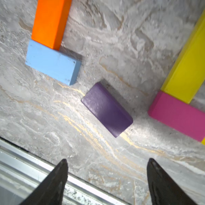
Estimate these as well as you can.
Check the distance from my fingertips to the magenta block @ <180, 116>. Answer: 8.6 cm
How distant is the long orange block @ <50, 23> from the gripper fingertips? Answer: 14.6 cm
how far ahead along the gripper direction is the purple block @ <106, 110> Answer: 5.3 cm
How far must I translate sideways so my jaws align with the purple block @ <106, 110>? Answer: 0.4 cm to the left
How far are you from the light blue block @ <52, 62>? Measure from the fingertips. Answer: 11.8 cm
